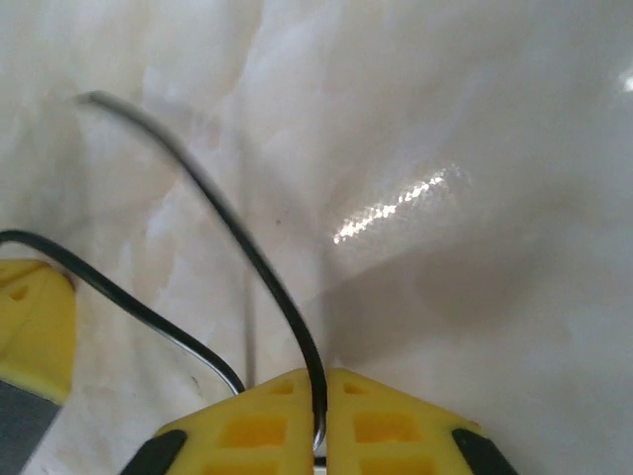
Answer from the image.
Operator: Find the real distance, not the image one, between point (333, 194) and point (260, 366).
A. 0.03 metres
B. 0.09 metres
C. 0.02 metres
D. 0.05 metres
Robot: D
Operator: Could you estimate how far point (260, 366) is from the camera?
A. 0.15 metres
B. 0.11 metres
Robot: B
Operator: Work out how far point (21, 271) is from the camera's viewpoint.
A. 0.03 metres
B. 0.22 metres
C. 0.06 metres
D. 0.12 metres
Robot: D
